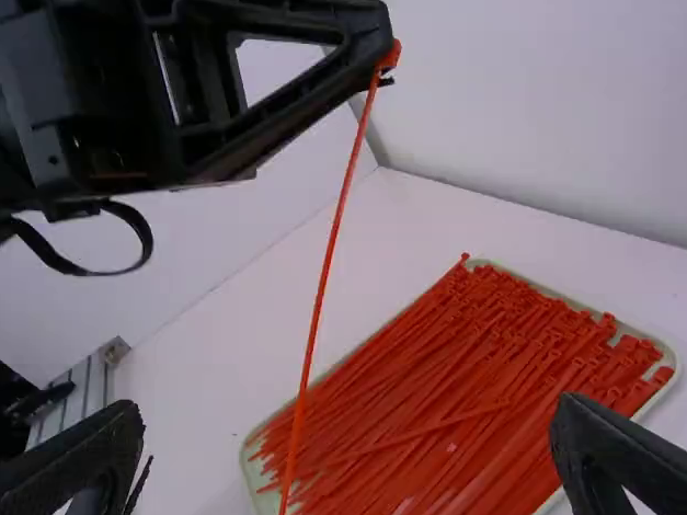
1. What's the camera depth reading for the surface at <364, 327> (cm)? Tell me briefly.
The surface at <364, 327> appears at a camera distance of 55.9 centimeters.
2. How far does the camera sit from the surface at <227, 348> (cm)? Tell me briefly.
Seen from the camera, the surface at <227, 348> lies at a depth of 66.1 centimeters.
3. i need the depth for the surface at <256, 467>
Give it in cm. Tell me briefly.
In camera coordinates, the surface at <256, 467> has a depth of 46.0 centimeters.
4. Verify: the surface at <96, 342> has smaller depth from the camera than the surface at <467, 412>. Write 1 for yes and 0 for no.
0
5. What's the depth of the surface at <393, 58> in this frame (cm)? Tell me briefly.
The camera sees the surface at <393, 58> at a depth of 13.7 centimeters.
6. What's the straight distance from the surface at <96, 342> over to the surface at <227, 348> (cm)? Tell me briefly.
The distance separating the surface at <96, 342> and the surface at <227, 348> is roughly 29.4 centimeters.
7. Can you tell how far the surface at <644, 159> is from the camera (cm)? Tell me briefly.
The distance from the camera to the surface at <644, 159> is 43.5 centimeters.
8. dist the surface at <364, 327> to the surface at <256, 467> (cm)? Tell me briefly.
The straight-line distance between the surface at <364, 327> and the surface at <256, 467> is 20.7 centimeters.
